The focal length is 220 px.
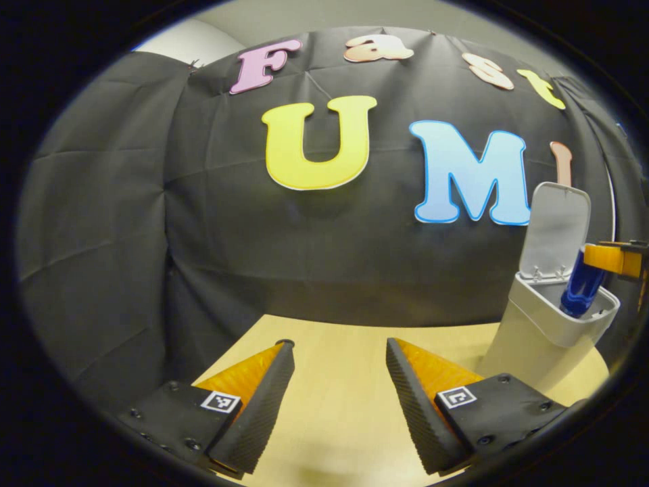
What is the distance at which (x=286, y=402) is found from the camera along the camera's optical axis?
355mm

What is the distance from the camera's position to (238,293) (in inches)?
30.12

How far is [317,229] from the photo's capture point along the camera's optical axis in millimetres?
618

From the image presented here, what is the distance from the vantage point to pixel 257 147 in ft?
2.005

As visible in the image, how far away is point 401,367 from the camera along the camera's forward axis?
0.321 feet

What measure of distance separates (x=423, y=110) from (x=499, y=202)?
35.1 cm

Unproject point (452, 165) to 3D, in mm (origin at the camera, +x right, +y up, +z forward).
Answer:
(328, 235, 457)

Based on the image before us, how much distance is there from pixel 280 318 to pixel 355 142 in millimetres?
700

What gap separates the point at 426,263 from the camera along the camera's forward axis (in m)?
0.539

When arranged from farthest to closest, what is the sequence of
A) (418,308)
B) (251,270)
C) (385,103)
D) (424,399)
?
(251,270)
(418,308)
(385,103)
(424,399)

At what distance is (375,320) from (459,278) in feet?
0.975

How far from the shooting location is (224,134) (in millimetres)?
641

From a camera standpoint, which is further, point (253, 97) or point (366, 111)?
point (253, 97)

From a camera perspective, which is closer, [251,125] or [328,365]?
[328,365]

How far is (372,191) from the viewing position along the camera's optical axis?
1.789ft

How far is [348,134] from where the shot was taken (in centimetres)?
52.5

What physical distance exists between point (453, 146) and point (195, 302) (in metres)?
1.170

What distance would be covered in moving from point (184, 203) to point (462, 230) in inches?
39.09

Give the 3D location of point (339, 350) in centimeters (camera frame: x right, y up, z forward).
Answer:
(4.0, -34.6, 54.6)

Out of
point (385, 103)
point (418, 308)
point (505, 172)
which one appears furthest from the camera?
point (418, 308)

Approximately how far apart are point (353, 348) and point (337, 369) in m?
0.103

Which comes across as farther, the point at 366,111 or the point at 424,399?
the point at 366,111

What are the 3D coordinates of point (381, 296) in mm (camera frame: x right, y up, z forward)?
(167, -177, 601)
